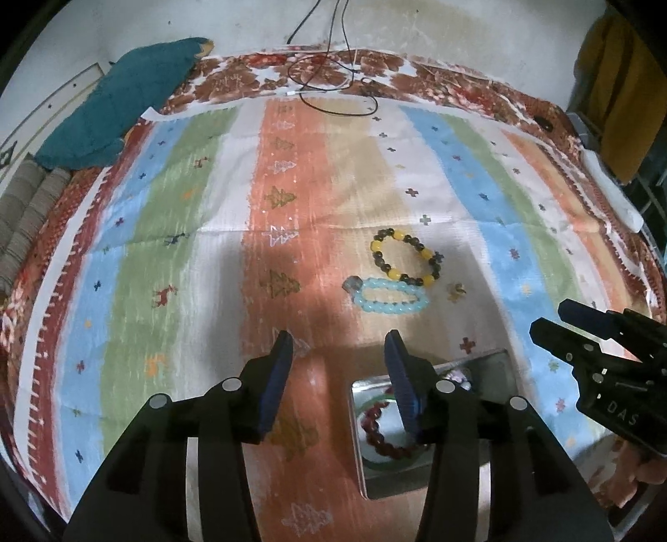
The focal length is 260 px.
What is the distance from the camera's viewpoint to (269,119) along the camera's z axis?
43.4cm

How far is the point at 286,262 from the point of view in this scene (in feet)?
0.905

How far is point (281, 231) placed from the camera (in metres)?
0.297

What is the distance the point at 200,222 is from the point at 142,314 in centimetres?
13.9

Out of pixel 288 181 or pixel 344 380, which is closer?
pixel 344 380

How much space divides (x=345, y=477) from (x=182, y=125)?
2.234ft

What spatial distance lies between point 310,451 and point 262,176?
0.348m

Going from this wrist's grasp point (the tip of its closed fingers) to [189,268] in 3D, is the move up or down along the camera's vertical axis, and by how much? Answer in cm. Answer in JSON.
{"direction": "up", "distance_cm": 4.3}

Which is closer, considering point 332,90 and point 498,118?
point 332,90

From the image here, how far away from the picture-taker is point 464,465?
43 millimetres

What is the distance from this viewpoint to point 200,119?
0.441 m

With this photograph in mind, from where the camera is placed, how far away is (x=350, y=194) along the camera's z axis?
0.343 metres

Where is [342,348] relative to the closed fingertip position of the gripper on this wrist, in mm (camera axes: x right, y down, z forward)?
(5, 34, 105)

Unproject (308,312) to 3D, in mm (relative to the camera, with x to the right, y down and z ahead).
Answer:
(-29, 37, 248)

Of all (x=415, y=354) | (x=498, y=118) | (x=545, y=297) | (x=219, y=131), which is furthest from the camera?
(x=498, y=118)

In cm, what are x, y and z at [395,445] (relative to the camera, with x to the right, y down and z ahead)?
(5.2, 15.5, 19.1)

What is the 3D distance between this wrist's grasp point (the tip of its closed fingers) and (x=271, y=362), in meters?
0.046

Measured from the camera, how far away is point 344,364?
0.228 m

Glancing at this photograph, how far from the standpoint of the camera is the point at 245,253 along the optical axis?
0.901ft

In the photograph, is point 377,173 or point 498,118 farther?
point 498,118

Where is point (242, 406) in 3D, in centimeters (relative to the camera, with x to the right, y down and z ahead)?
(-3.0, 4.1, 6.9)

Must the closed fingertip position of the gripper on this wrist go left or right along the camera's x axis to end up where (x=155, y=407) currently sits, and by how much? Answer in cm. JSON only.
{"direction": "left", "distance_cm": 5.9}

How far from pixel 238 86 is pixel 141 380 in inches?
27.97

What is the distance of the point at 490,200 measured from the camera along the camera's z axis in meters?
0.373

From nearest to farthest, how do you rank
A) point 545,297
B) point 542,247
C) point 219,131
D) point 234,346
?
1. point 234,346
2. point 545,297
3. point 542,247
4. point 219,131

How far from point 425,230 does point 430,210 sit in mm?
43

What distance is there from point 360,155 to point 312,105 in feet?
0.708
